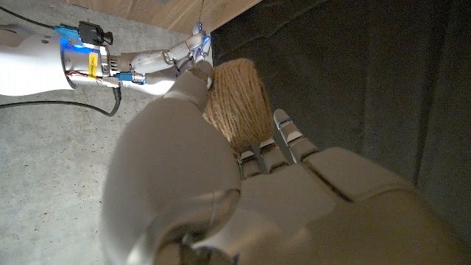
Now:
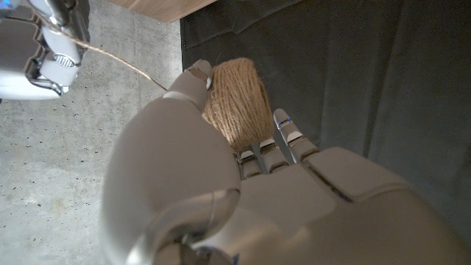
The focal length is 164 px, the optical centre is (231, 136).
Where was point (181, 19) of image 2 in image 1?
[212, 32]
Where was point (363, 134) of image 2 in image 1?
[415, 123]
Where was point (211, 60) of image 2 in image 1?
hidden
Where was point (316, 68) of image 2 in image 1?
[354, 60]
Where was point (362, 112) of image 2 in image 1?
[411, 100]
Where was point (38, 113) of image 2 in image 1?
[100, 123]
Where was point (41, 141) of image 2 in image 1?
[102, 146]
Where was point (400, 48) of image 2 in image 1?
[455, 27]
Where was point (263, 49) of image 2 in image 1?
[295, 49]
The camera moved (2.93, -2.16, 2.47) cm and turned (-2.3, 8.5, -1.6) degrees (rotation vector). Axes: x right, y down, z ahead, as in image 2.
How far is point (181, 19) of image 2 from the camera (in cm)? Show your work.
In image 1: (212, 32)
Lens distortion: small, but non-square pixels can throw off triangulation
Depth ≈ 79.4 cm
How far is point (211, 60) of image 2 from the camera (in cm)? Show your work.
In image 1: hidden, so can't triangulate
Depth ≈ 64.9 cm
